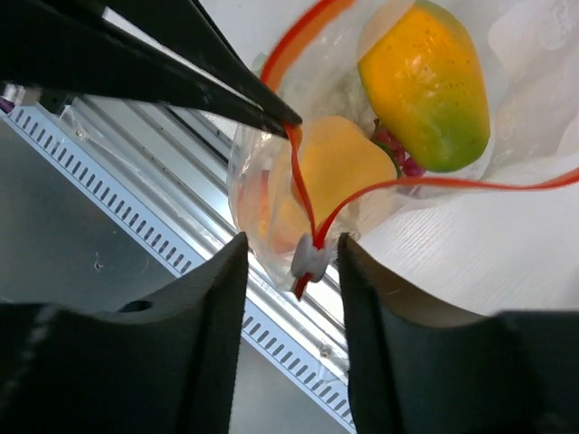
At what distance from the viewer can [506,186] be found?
1.040 ft

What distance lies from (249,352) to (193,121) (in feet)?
0.845

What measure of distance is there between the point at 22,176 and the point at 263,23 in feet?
1.104

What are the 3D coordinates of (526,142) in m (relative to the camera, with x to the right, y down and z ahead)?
(0.206, -0.068, 0.310)

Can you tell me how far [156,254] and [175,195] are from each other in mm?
72

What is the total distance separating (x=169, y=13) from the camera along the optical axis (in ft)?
0.312

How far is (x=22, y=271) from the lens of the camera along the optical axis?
17.18 inches

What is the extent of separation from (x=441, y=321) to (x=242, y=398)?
1.293 ft

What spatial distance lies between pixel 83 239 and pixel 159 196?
11.4cm

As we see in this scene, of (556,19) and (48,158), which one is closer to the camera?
(556,19)

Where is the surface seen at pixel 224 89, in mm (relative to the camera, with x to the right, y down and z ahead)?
(-23, -43, 118)

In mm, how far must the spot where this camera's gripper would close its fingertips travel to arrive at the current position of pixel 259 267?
232

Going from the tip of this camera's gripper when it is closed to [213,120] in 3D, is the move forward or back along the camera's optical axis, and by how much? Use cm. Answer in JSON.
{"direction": "forward", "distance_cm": 21.3}

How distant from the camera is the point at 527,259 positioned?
325mm

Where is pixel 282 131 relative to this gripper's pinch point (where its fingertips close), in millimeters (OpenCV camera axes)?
(-3, -53, -4)

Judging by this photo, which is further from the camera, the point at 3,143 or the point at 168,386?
the point at 3,143

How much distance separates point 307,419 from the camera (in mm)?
394

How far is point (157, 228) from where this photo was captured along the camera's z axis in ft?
1.293

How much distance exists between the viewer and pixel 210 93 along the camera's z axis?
0.115 meters

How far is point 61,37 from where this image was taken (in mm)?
82

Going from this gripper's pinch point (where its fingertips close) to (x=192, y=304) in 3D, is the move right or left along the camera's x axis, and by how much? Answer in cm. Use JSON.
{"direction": "left", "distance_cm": 2.3}

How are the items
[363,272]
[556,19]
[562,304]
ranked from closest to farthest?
[363,272] < [556,19] < [562,304]

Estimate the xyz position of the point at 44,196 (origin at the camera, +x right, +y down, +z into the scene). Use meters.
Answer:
(-0.296, -0.027, 0.416)

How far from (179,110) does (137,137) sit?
0.193 ft

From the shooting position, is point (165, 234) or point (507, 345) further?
point (165, 234)

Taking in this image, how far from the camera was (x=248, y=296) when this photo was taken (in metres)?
0.384

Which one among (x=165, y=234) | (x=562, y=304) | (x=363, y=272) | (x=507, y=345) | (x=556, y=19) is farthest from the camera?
(x=165, y=234)
